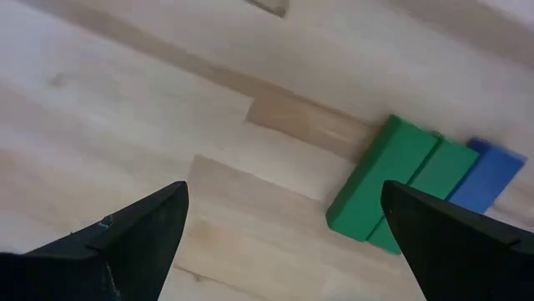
[request] Would it be wrong to deny that the blue block at (499, 163) is to the right of the green block at (403, 145), from the camera's perspective?
[reply] yes
[request] Would a robot that believes the blue block at (499, 163) is further right than the green block at (403, 145) in this view be mistaken?
[reply] no
